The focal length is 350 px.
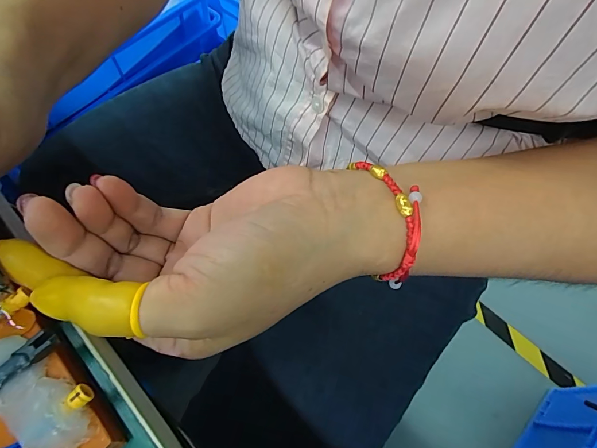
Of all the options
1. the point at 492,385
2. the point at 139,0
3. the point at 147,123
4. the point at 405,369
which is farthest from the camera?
the point at 492,385

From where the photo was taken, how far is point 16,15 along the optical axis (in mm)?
169

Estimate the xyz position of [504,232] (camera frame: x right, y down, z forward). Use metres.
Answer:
(0.096, 0.004, 0.170)

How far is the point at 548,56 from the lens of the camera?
14.2 cm

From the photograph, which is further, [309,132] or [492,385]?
[492,385]

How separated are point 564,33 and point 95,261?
0.210 meters

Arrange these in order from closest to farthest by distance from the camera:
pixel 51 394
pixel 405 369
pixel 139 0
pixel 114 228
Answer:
pixel 51 394 → pixel 114 228 → pixel 139 0 → pixel 405 369

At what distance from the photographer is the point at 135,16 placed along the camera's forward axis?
0.854ft

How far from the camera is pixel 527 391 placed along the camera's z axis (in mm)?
813

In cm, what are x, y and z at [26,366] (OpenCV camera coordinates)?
(-10.0, 5.2, 12.5)

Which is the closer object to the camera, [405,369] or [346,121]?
[346,121]

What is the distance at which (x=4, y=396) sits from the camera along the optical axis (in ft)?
0.405

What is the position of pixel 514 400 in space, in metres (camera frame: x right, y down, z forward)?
(0.477, 0.392, 0.807)

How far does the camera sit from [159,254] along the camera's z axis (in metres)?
0.180

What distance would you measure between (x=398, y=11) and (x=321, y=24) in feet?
0.142

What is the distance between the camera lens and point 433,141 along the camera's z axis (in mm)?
257

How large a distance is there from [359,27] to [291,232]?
11.2 centimetres

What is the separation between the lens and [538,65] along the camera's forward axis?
14.6 cm

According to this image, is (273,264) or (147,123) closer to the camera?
(273,264)

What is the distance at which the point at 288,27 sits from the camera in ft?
0.885

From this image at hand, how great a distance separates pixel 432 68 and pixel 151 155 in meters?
0.358

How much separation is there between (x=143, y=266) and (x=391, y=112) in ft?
0.631

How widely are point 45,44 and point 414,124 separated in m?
0.227
